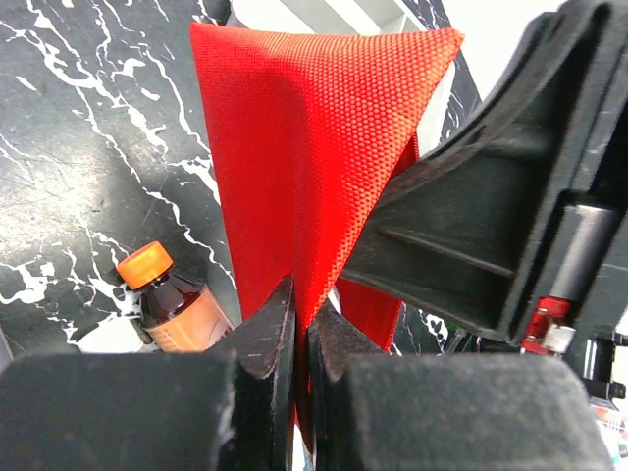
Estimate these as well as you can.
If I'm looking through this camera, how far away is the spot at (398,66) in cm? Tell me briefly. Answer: From where the picture was taken, the spot at (398,66) is about 8.9 centimeters away.
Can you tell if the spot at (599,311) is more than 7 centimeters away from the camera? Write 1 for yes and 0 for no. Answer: 1
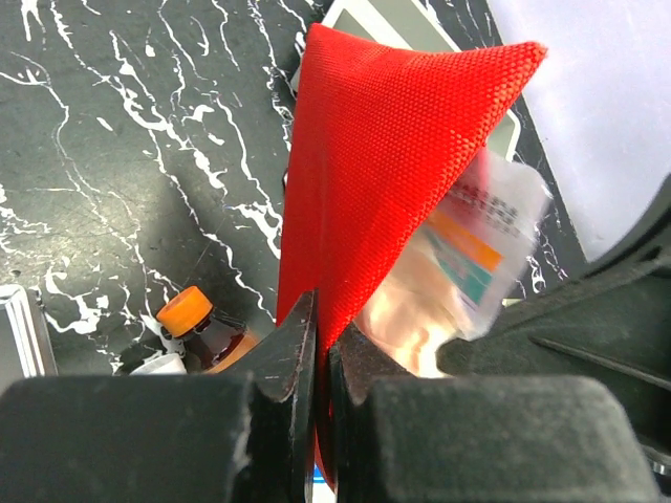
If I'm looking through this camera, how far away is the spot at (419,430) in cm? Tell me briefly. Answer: From where the picture was taken, the spot at (419,430) is about 3.1 centimeters away.
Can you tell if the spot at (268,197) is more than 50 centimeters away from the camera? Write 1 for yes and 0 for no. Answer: 0
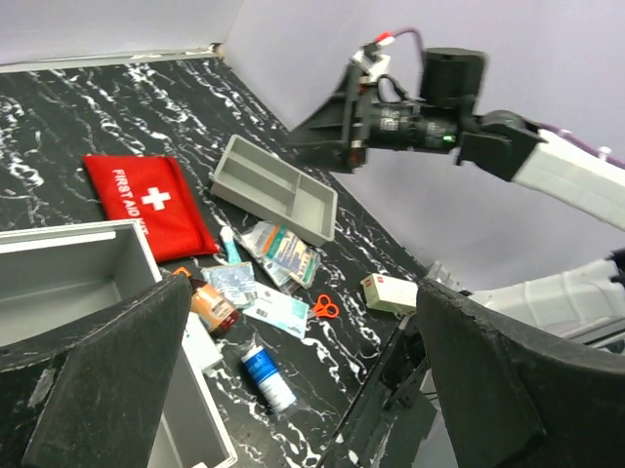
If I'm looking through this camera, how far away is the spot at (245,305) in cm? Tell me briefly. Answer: From where the picture was taken, the spot at (245,305) is about 53.9 centimeters away.
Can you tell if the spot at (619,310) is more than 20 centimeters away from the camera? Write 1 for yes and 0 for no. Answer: 1
